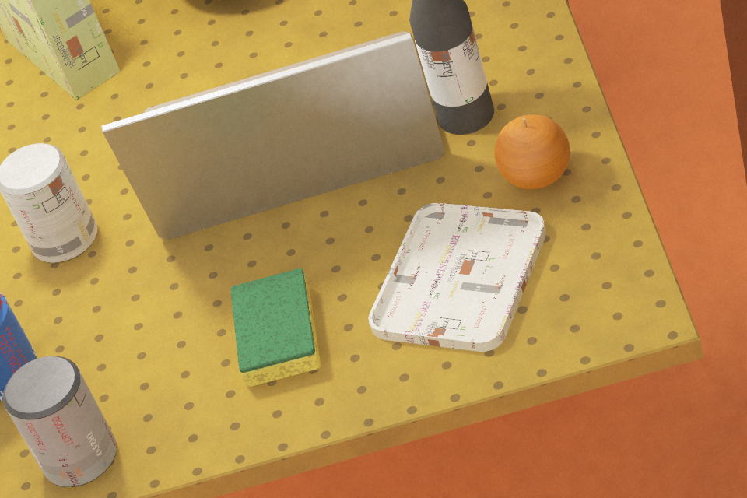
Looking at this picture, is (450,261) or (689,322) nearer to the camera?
(689,322)

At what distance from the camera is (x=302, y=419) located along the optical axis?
1.81 m

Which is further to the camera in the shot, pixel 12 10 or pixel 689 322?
pixel 12 10

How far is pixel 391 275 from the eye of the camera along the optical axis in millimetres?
1897

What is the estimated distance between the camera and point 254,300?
74.61 inches

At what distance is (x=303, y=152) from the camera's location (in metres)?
1.96

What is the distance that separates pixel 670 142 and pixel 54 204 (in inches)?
60.68

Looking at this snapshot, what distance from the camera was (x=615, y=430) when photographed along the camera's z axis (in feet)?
9.47

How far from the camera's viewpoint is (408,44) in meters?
1.85

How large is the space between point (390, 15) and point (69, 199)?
44.1 cm

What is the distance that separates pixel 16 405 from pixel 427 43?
54.5 centimetres

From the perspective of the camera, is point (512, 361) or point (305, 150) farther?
point (305, 150)

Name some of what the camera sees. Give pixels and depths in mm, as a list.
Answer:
- sponge (275,327): 1863 mm
- laptop (278,136): 1926 mm

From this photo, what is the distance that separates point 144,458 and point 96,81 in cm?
57.0

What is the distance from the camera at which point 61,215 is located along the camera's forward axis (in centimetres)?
199.6

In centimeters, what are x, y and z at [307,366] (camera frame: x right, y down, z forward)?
(-6.2, 11.1, 184.4)

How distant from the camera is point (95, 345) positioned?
6.381 feet

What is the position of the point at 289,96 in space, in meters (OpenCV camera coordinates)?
(-0.081, -0.147, 1.880)
